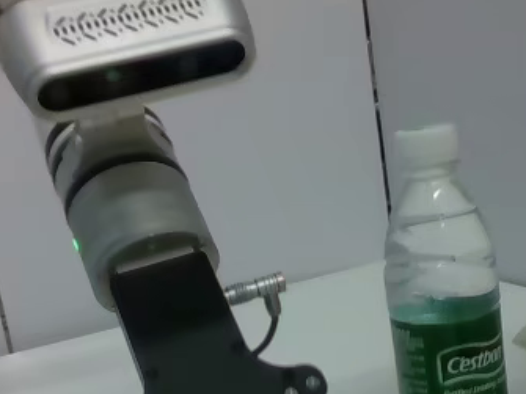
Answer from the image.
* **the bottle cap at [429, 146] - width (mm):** 19
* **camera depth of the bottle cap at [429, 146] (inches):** 18.7
